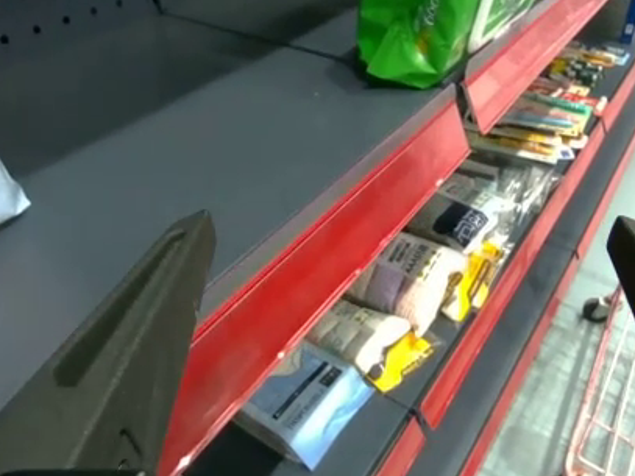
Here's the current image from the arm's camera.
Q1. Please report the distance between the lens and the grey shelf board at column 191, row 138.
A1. About 31.4 cm.

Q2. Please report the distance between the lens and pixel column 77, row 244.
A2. About 25.0 cm.

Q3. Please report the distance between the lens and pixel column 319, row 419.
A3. About 57.4 cm.

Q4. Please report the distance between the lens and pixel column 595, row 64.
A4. About 121.2 cm.

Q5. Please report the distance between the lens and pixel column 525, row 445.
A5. About 102.6 cm.

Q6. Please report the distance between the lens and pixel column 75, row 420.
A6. About 7.8 cm.

